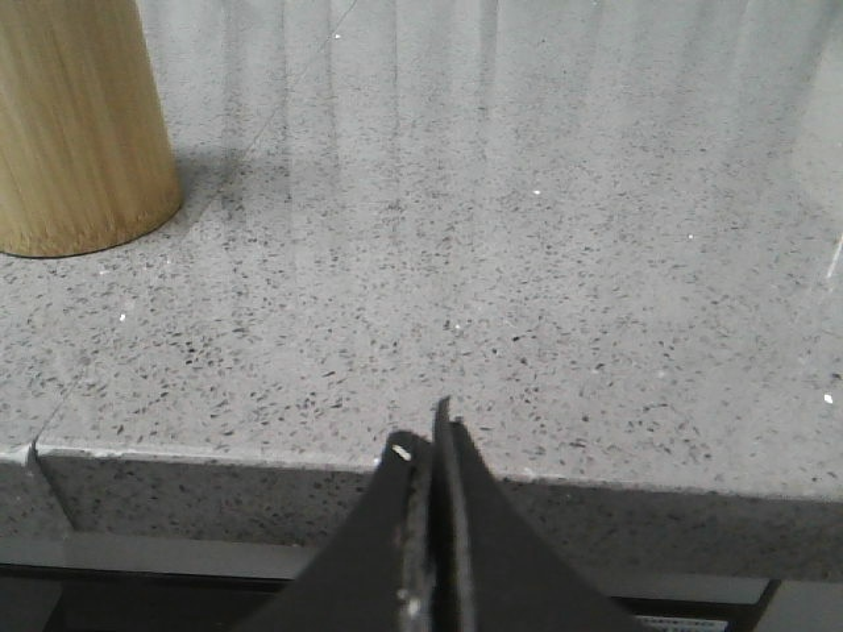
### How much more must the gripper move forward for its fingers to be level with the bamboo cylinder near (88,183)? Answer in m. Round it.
The gripper's remaining advance to be level with the bamboo cylinder near (88,183) is 0.15 m.

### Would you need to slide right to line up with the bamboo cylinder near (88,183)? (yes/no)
no

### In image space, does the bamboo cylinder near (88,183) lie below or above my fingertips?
In the image, the bamboo cylinder near (88,183) is above the fingertips.

